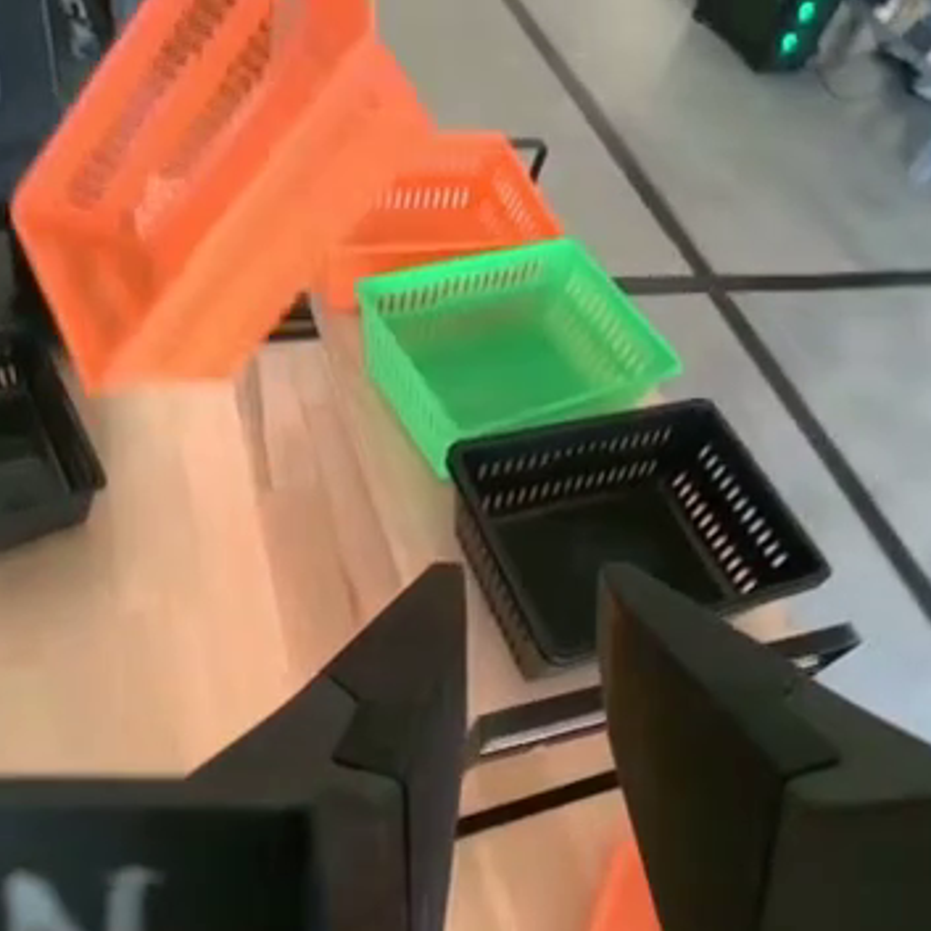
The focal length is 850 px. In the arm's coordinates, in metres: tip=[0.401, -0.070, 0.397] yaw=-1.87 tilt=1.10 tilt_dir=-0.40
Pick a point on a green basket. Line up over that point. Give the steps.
Green basket: pixel (515, 341)
Spot straight below the gripper: below the image
Gap right in the image ≈ 0.091 m
Gap up in the image ≈ 0.361 m
Image right, in the arm's axes = (cos(yaw), sin(yaw)) = (cos(-1.87), sin(-1.87)) = (-0.295, -0.956)
Image up, in the arm's axes = (-sin(yaw), cos(yaw)) = (0.956, -0.295)
Move = gap right × image right + gap up × image up = 0.091 × (-0.295, -0.956) + 0.361 × (0.956, -0.295) = (0.318, -0.193) m
New position = tip + move = (0.401, -0.070) + (0.318, -0.193) = (0.719, -0.263) m
Length of the move = √(0.318² + (-0.193)²) = 0.372 m
Lined up before moving (within 0.02 m)? 0.372 ≥ 0.02, so no
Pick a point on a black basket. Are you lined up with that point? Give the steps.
Black basket: pixel (634, 536)
Spot straight below the gripper: below the image
Gap right in the image ≈ 0.150 m
Gap up in the image ≈ 0.219 m
Image right, in the arm's axes = (cos(yaw), sin(yaw)) = (cos(-1.87), sin(-1.87)) = (-0.295, -0.956)
Image up, in the arm's axes = (-sin(yaw), cos(yaw)) = (0.956, -0.295)
Move = gap right × image right + gap up × image up = 0.150 × (-0.295, -0.956) + 0.219 × (0.956, -0.295) = (0.165, -0.208) m
New position = tip + move = (0.401, -0.070) + (0.165, -0.208) = (0.566, -0.278) m
Length of the move = √(0.165² + (-0.208)²) = 0.265 m
Lined up (within 0.02 m)? 0.265 ≥ 0.02, so no
